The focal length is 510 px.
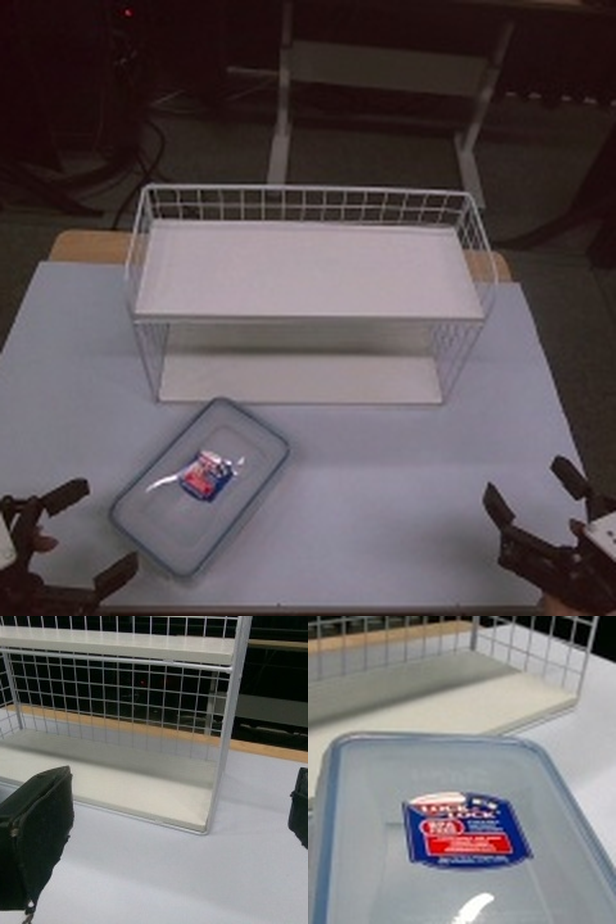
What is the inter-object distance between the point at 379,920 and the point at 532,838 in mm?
79

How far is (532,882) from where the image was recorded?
0.665ft

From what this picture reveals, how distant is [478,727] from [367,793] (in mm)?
212

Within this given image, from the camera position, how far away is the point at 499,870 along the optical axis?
20.6 centimetres

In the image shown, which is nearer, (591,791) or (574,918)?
(574,918)

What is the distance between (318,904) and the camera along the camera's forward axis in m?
0.185

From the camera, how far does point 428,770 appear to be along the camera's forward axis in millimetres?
266

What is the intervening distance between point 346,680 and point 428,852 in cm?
31.6

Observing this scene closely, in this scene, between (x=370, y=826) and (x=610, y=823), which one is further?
(x=610, y=823)

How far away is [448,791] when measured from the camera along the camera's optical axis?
0.250 metres

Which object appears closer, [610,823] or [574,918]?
[574,918]

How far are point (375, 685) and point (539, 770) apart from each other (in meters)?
0.254

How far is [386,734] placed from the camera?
0.971 feet

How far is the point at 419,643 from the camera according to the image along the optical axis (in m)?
0.641

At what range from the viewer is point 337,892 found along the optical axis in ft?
0.624

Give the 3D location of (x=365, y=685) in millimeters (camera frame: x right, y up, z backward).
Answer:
(-89, 79, -483)

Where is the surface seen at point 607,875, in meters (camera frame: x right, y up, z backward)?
(0.062, -0.045, -0.211)

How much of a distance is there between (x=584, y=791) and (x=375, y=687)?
0.717 feet

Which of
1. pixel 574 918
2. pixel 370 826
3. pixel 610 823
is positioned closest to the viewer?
pixel 574 918

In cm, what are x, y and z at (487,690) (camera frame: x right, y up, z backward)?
(2.7, 8.0, -51.4)

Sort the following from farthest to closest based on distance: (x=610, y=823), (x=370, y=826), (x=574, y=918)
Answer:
(x=610, y=823), (x=370, y=826), (x=574, y=918)

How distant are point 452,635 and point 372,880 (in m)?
0.552

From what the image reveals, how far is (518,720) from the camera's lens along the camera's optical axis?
0.467 m
